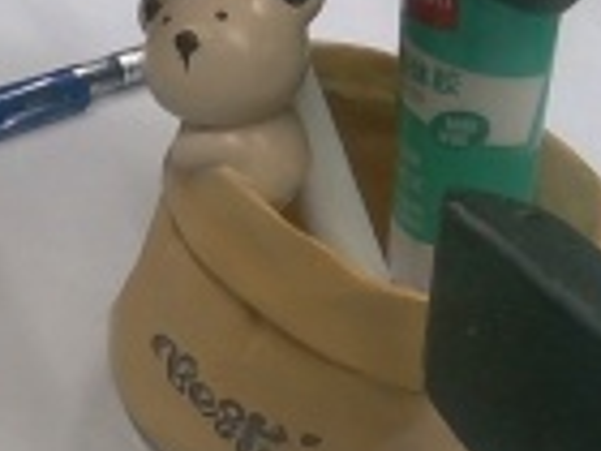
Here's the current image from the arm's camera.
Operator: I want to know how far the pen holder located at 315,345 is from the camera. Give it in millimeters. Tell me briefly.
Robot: The camera sees the pen holder located at 315,345 at a depth of 156 mm.
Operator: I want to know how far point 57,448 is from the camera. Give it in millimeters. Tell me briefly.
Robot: The camera sees point 57,448 at a depth of 197 mm.
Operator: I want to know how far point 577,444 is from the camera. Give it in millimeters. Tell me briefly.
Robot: The camera sees point 577,444 at a depth of 83 mm.
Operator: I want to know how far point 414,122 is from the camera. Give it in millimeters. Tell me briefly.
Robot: The camera sees point 414,122 at a depth of 168 mm.
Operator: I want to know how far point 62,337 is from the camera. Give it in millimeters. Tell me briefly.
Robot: The camera sees point 62,337 at a depth of 221 mm.
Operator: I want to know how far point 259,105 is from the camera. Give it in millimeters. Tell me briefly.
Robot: The camera sees point 259,105 at a depth of 152 mm.
